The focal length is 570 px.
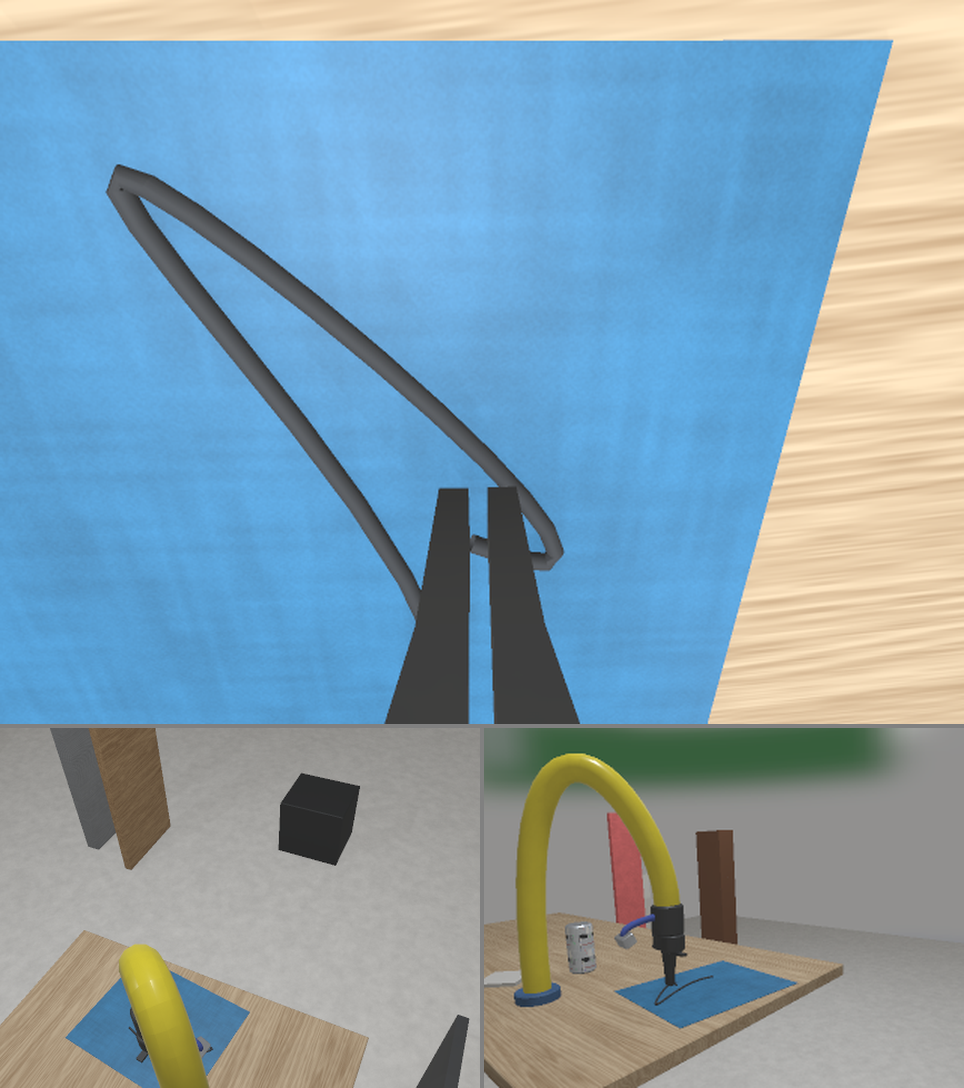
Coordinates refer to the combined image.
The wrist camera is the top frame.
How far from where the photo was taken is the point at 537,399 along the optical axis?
5.11 inches

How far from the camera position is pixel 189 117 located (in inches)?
4.04

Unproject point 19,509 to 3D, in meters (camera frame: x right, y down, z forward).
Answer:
(-0.113, 0.036, 0.139)

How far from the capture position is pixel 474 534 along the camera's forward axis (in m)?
0.15

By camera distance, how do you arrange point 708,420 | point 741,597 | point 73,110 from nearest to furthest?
point 73,110
point 708,420
point 741,597

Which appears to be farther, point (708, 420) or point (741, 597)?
point (741, 597)

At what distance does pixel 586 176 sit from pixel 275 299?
6.7 cm

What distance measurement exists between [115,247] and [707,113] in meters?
0.12

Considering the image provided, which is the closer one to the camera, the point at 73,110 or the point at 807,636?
the point at 73,110

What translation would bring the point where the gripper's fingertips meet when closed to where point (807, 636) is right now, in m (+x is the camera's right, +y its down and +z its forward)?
(0.098, 0.047, 0.034)

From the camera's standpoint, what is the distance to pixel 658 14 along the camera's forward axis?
0.10 meters

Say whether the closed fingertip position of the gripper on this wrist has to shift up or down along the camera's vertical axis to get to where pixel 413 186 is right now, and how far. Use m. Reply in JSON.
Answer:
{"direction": "up", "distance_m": 0.068}

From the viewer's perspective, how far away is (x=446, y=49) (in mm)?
99

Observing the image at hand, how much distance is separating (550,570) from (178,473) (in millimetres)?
97

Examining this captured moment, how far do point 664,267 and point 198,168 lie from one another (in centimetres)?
9.3

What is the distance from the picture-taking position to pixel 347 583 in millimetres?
153

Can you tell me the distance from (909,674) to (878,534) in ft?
0.21

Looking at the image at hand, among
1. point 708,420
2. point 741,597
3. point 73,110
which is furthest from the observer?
point 741,597

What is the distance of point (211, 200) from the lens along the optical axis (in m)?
0.11

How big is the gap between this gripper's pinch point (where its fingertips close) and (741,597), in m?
0.09

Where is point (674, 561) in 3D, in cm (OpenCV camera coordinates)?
(5.1, 5.4, 15.3)

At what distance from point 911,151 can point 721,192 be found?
0.122ft

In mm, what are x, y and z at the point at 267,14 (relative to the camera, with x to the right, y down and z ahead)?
(-37, -59, 97)

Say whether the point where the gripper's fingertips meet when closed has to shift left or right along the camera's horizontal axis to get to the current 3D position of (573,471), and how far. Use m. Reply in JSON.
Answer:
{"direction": "right", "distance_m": 0.023}

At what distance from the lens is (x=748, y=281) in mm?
119

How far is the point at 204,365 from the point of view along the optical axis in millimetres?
124

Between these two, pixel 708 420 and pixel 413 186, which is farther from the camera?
pixel 708 420
